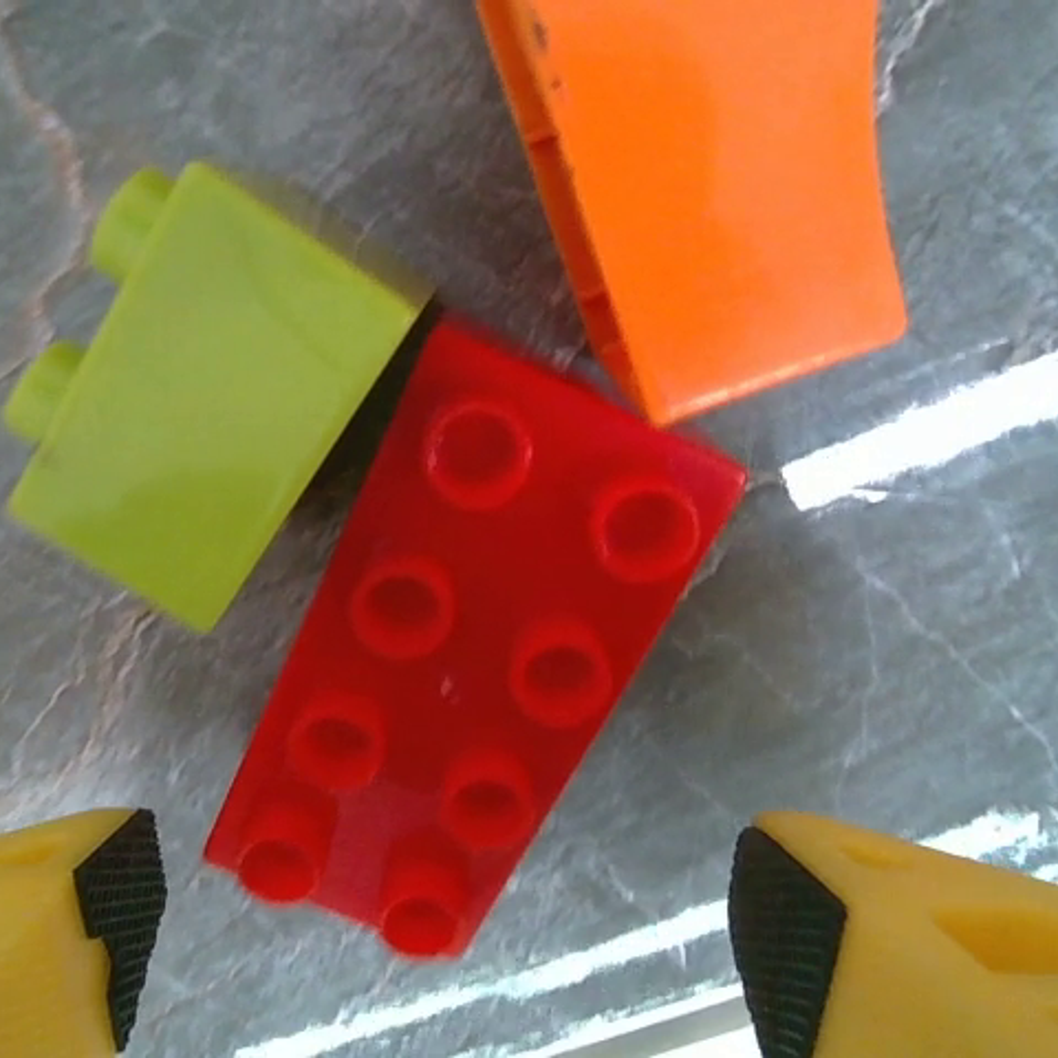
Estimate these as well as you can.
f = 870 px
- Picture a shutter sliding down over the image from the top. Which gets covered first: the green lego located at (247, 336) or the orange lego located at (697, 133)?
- The orange lego.
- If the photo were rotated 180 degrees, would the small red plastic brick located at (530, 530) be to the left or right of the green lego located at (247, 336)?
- Left.
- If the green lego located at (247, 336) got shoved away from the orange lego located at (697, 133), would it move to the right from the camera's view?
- No.
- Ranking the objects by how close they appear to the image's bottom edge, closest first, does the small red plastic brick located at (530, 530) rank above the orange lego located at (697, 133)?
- Yes.
